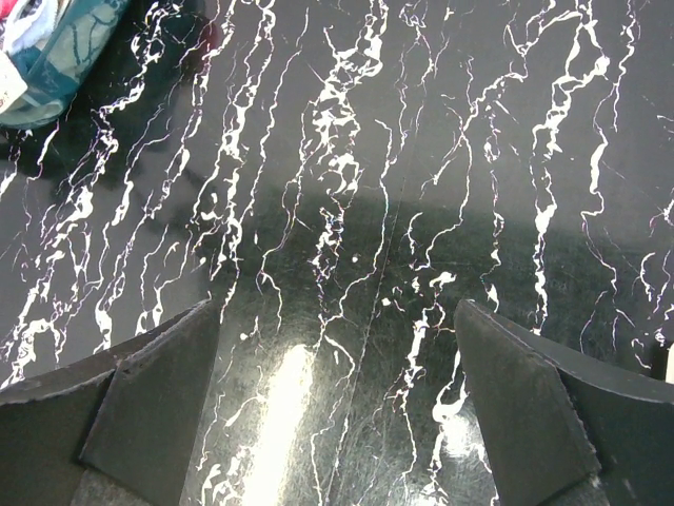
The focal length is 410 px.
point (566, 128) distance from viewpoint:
37 centimeters
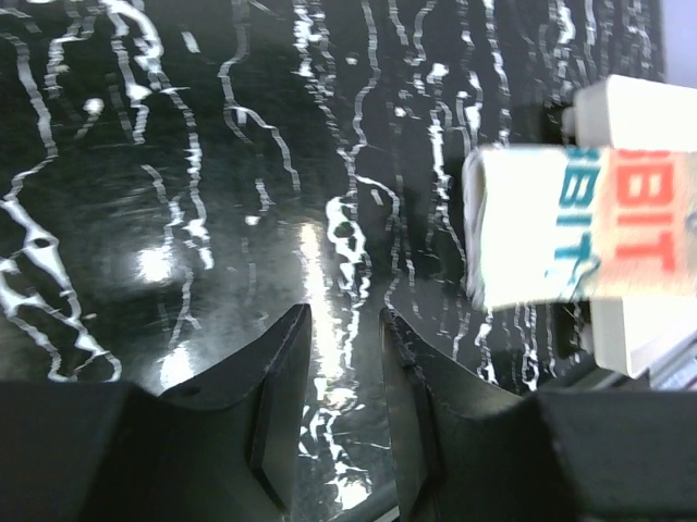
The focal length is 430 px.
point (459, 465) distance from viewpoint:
5 centimeters
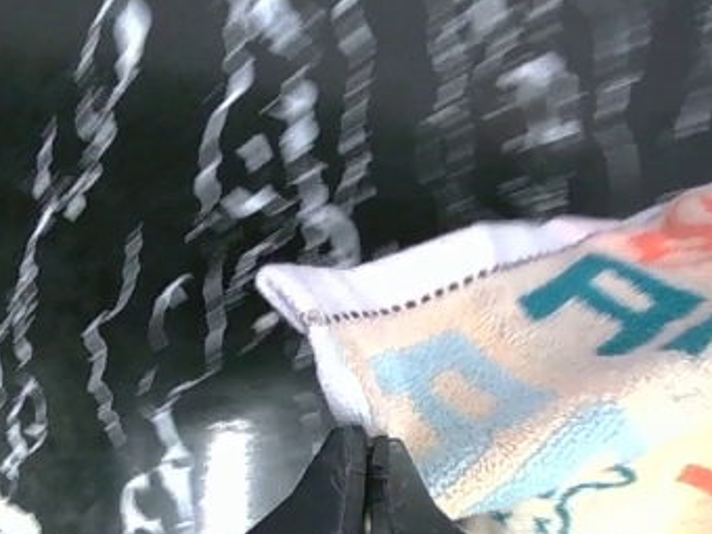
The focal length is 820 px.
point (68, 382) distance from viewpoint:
30 centimeters
